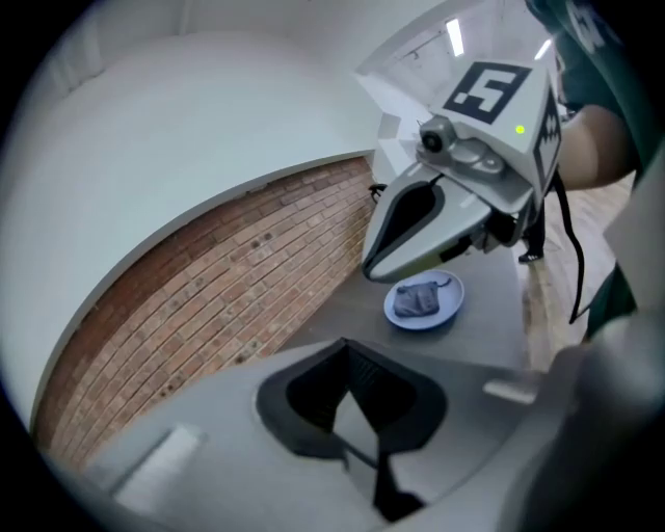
the point at (322, 258) camera depth (inches):
34.7
Euclidean distance the point at (472, 175) to the point at (322, 258) (inches):
32.4
the point at (204, 340) distance from the point at (401, 183) (inches):
32.7
the point at (204, 340) depth value (inches):
19.8
the point at (347, 250) depth estimate (inches):
38.9
the point at (401, 183) range from camera (inches):
5.3
range to the point at (472, 175) (inches):
3.1
front-most of the point at (356, 161), the point at (352, 404):
point at (352, 404)
